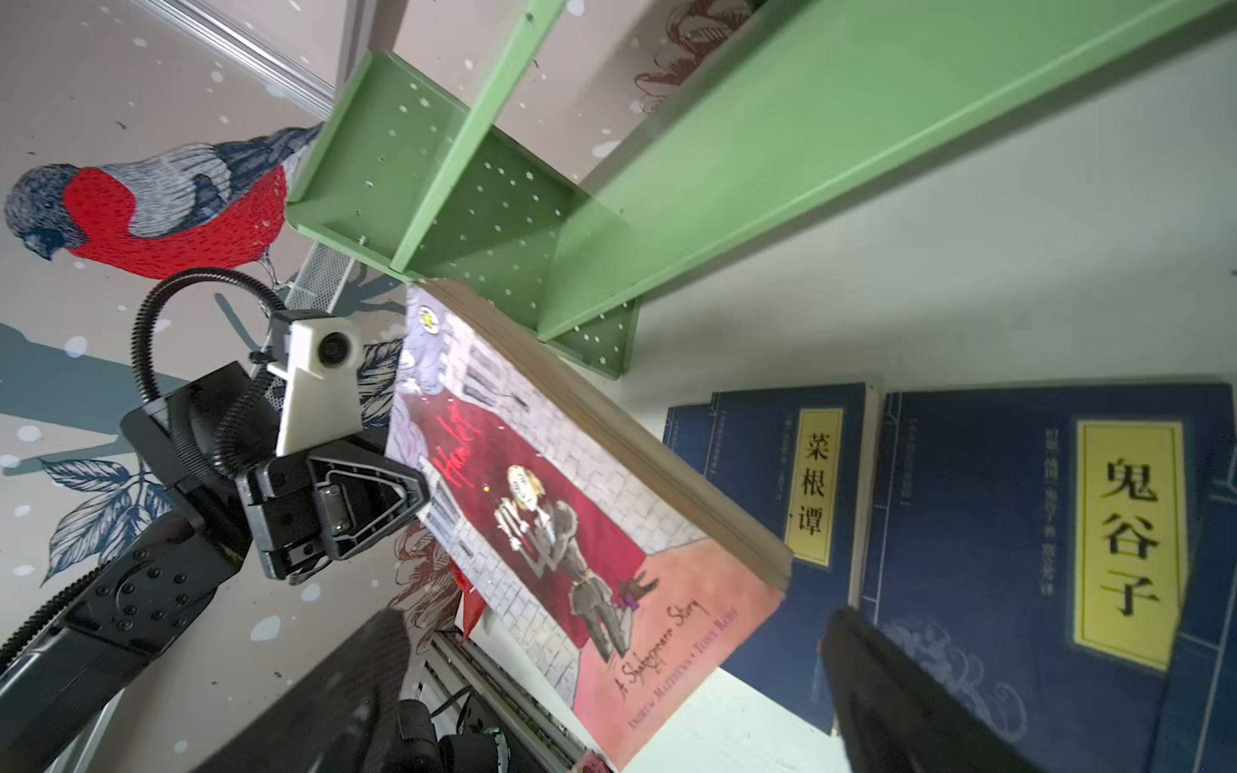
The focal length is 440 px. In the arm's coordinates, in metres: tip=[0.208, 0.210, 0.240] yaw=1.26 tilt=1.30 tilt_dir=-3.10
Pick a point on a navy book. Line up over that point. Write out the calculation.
Navy book: pixel (1037, 505)
Going straight down, the gripper lands at: (976, 685)
Error right in the picture ≈ 0.054 m
Error up in the picture ≈ 0.063 m
Picture right, in the arm's axes = (cos(yaw), sin(yaw)) = (cos(1.26), sin(1.26)) = (0.306, 0.952)
Picture up, in the arm's axes = (-sin(yaw), cos(yaw)) = (-0.952, 0.306)
Move = error right × picture right + error up × picture up = 0.054 × (0.306, 0.952) + 0.063 × (-0.952, 0.306) = (-0.043, 0.071) m
New position = tip + move = (0.208, 0.210) + (-0.043, 0.071) = (0.165, 0.281) m
Distance to move = √((-0.043)² + 0.071²) = 0.083 m
Lined up before the move (within 0.02 m)? 0.083 ≥ 0.02, so no
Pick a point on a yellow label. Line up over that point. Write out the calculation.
Yellow label: pixel (1131, 455)
Going straight down, the gripper lands at: (976, 685)
Error right in the picture ≈ 0.093 m
Error up in the picture ≈ 0.071 m
Picture right, in the arm's axes = (cos(yaw), sin(yaw)) = (cos(1.26), sin(1.26)) = (0.306, 0.952)
Picture up, in the arm's axes = (-sin(yaw), cos(yaw)) = (-0.952, 0.306)
Move = error right × picture right + error up × picture up = 0.093 × (0.306, 0.952) + 0.071 × (-0.952, 0.306) = (-0.039, 0.110) m
New position = tip + move = (0.208, 0.210) + (-0.039, 0.110) = (0.169, 0.320) m
Distance to move = √((-0.039)² + 0.110²) = 0.117 m
Lined up before the move (within 0.02 m)? 0.117 ≥ 0.02, so no
